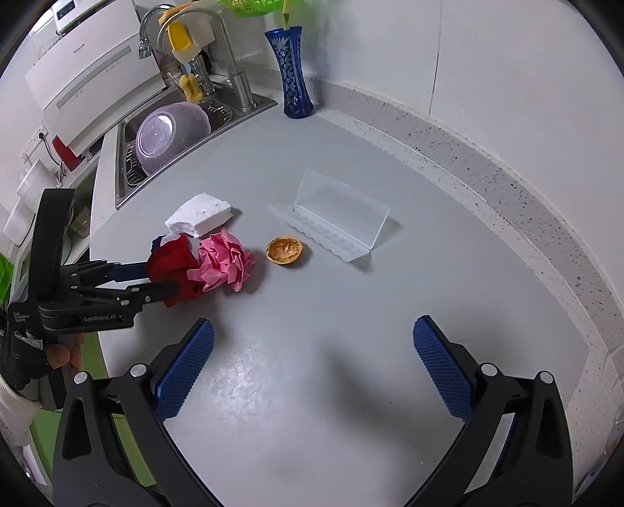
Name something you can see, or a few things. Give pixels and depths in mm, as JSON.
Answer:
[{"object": "purple bowl", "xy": [172, 134], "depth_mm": 392}]

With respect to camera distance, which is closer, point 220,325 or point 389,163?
point 220,325

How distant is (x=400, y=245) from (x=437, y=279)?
2.12 inches

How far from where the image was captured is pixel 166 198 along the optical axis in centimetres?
33.3

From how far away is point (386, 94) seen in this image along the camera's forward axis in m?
0.288

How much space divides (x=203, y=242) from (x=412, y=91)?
0.324 m

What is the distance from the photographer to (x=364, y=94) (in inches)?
12.20

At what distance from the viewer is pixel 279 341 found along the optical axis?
21.0 centimetres

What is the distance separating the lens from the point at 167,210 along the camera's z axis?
0.319m

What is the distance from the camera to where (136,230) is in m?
0.309

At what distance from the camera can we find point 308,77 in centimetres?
37.5

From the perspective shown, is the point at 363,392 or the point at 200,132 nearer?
the point at 363,392

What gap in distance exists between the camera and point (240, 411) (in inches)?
7.03

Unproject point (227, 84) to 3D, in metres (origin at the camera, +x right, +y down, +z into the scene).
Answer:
(-0.260, -0.518, 0.575)

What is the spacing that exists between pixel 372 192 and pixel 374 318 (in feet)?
0.508

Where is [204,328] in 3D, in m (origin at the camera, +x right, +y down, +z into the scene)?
(-0.049, 0.035, 0.098)

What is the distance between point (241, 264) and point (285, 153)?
0.669ft

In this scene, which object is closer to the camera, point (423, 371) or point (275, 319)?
point (423, 371)
